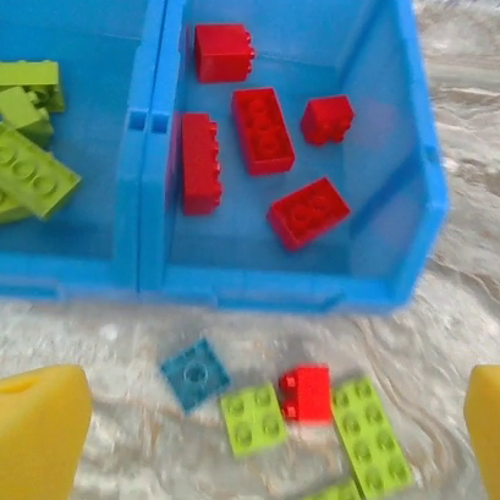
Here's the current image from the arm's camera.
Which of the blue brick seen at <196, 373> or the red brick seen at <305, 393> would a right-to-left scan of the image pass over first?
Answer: the red brick
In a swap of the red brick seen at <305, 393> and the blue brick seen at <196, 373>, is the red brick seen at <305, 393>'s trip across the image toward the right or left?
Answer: left
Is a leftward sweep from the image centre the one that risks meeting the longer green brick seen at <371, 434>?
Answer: no
